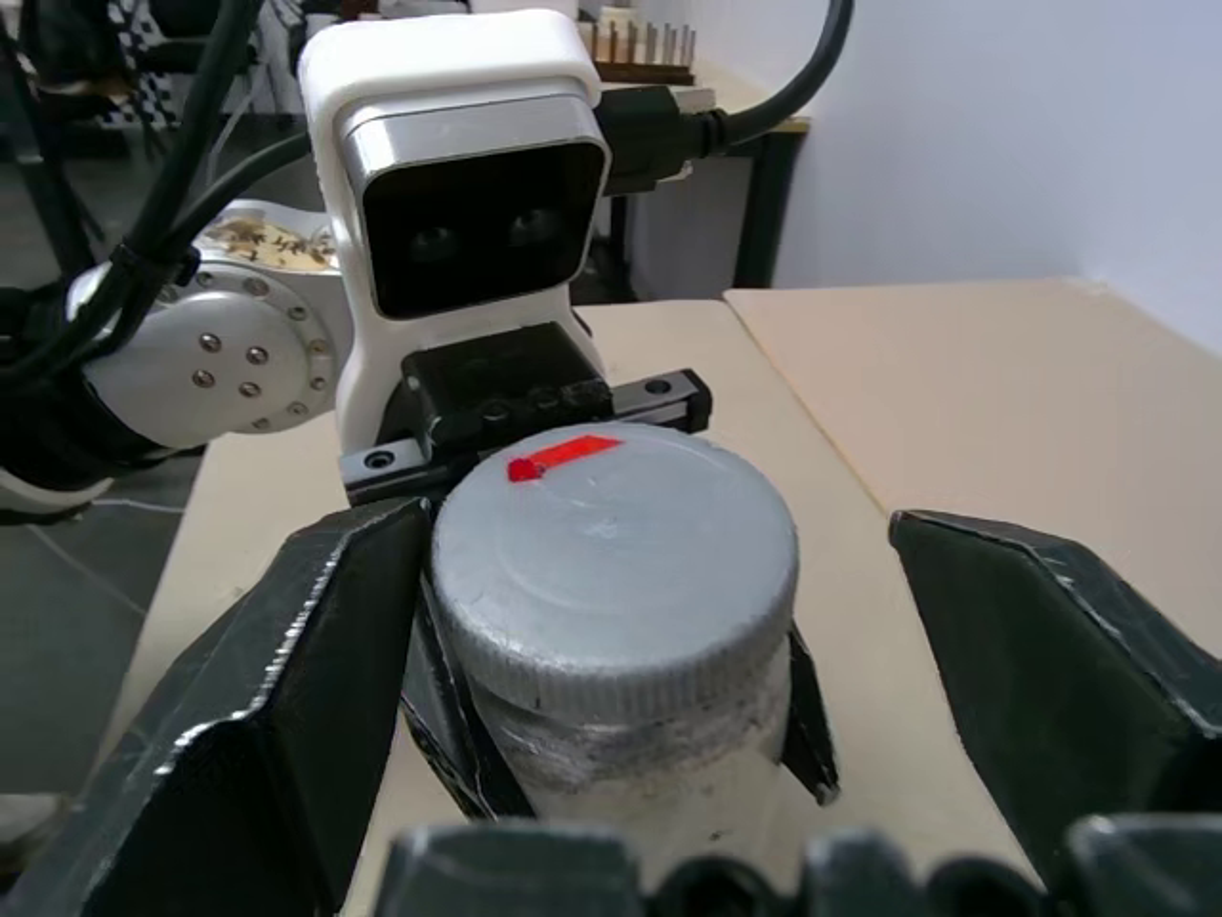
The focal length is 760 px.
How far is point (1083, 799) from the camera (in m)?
0.066
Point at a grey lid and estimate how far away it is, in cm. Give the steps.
Pixel: (617, 587)
Endpoints: (434, 573), (797, 573)
Size in pixels = 797 - 434 = 363 px
Physical size: about 4.3 cm
Distance = focal length * physical size / size in pixels = 760 * 4.3 / 363 = 9.0 cm
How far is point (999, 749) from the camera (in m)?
0.078
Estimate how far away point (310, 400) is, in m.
0.229
